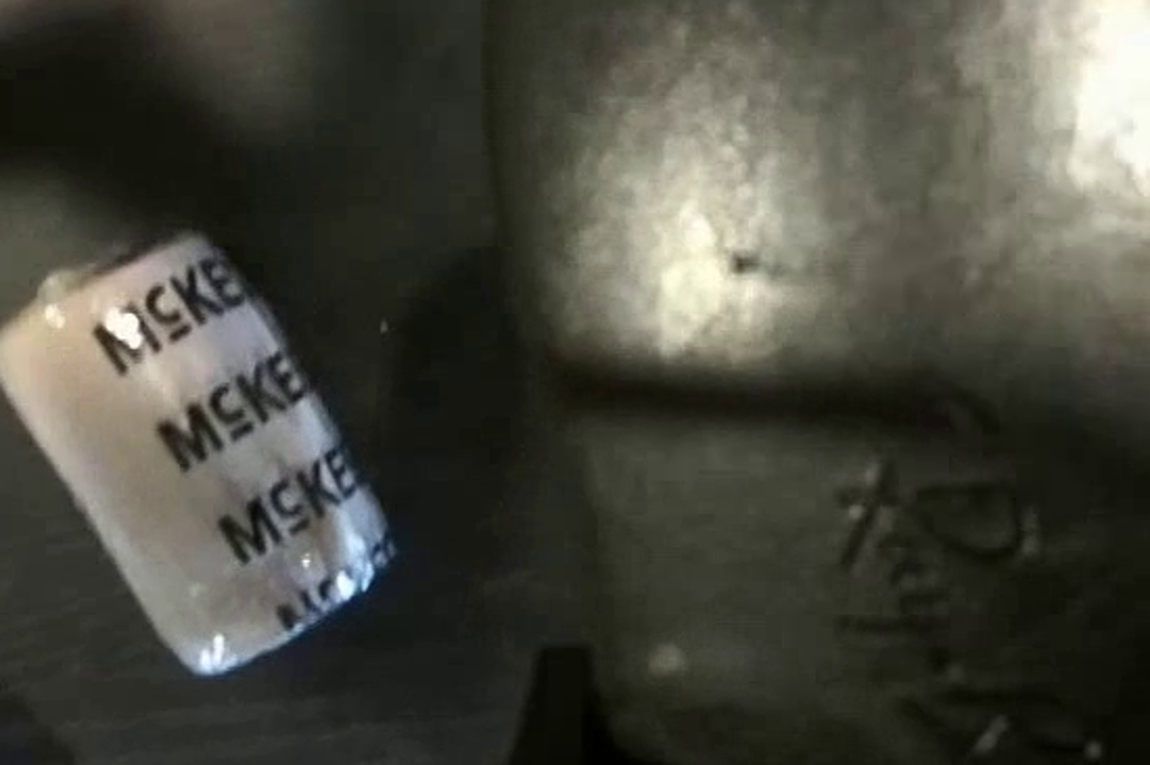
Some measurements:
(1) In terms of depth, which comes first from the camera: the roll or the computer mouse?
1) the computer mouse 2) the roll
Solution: 1
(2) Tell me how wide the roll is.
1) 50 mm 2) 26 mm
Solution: 1
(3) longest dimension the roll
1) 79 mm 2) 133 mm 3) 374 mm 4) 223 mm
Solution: 1
